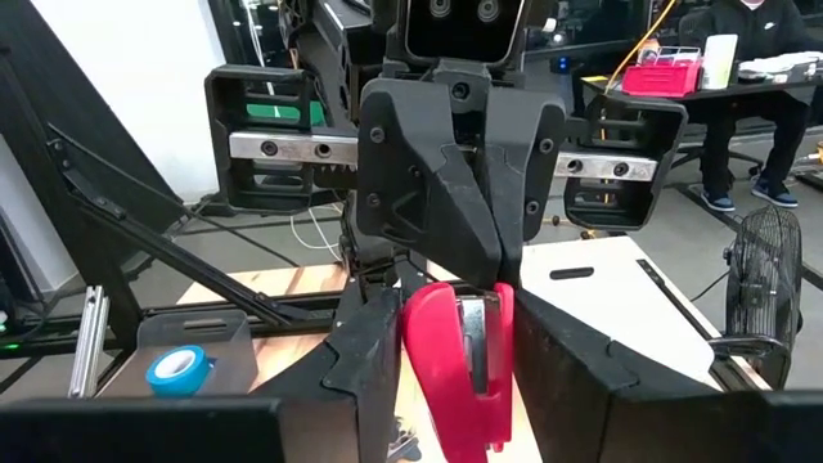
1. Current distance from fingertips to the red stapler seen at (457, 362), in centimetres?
~1.9 cm
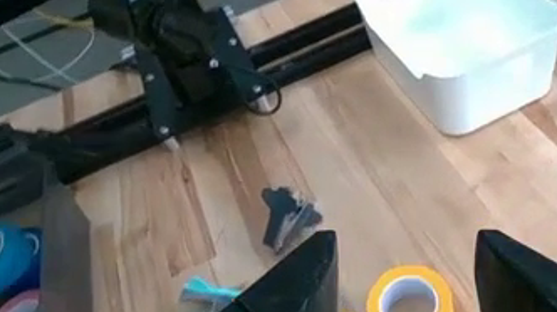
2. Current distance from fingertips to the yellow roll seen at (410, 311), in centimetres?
~30.5 cm
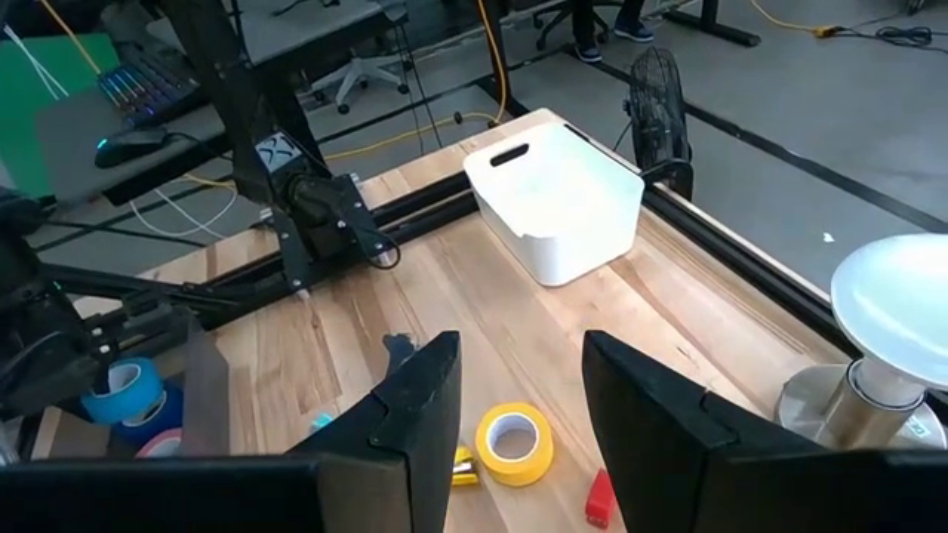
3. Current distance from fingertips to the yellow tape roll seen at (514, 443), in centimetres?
~31.6 cm
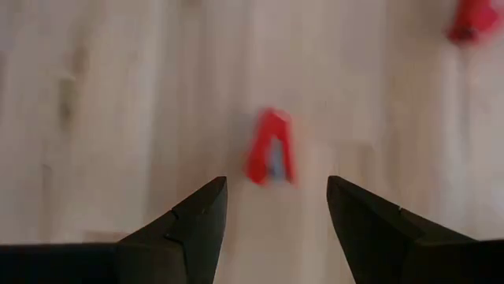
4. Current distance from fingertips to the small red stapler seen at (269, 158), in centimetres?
~3.2 cm
